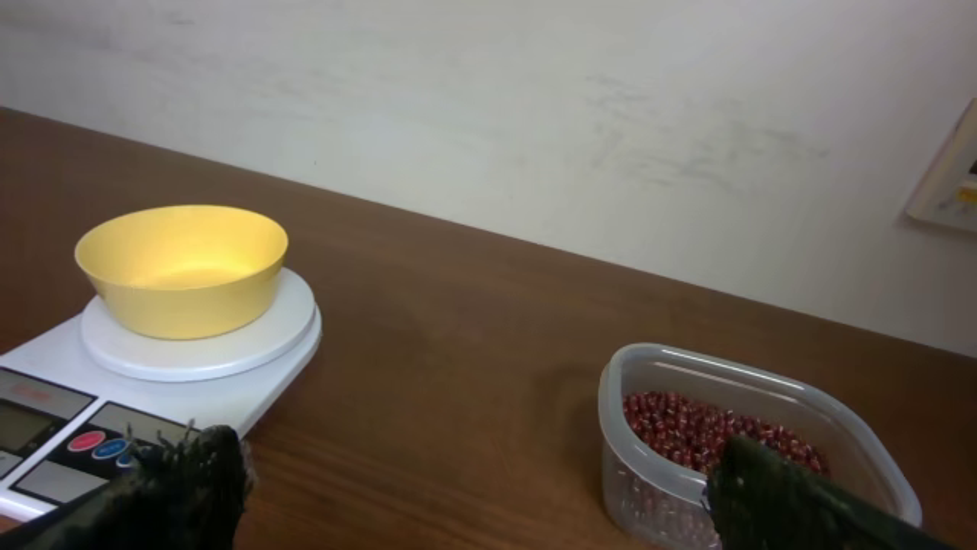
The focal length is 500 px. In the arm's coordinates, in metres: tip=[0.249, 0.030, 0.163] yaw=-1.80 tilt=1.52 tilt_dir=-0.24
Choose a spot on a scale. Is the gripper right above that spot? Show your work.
Scale: pixel (261, 344)
Spot straight below the gripper: below the picture
Gap right in the picture ≈ -0.123 m
Gap up in the picture ≈ 0.194 m
Picture right, in the arm's axes = (cos(yaw), sin(yaw)) = (cos(-1.80), sin(-1.80)) = (-0.227, -0.974)
Picture up, in the arm's axes = (-sin(yaw), cos(yaw)) = (0.974, -0.227)
Move = gap right × picture right + gap up × picture up = -0.123 × (-0.227, -0.974) + 0.194 × (0.974, -0.227) = (0.217, 0.076) m
New position = tip + move = (0.249, 0.030) + (0.217, 0.076) = (0.466, 0.106) m
Distance to move = √(0.217² + 0.076²) = 0.230 m
Lined up (within 0.02 m)? 0.230 ≥ 0.02, so no
